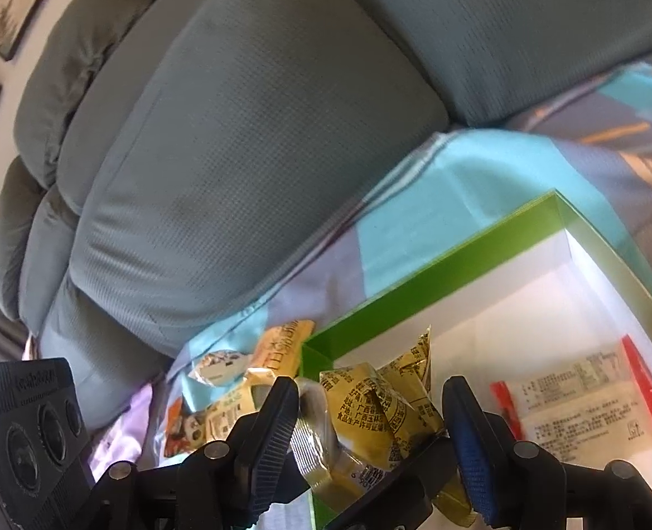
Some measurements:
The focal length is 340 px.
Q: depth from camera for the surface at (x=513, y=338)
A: 20.1 cm
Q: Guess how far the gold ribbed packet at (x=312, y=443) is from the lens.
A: 10.4 cm
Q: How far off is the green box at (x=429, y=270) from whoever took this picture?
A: 20.2 cm
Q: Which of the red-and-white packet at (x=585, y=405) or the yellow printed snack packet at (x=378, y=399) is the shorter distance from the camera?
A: the yellow printed snack packet
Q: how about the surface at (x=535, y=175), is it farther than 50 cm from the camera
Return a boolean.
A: false
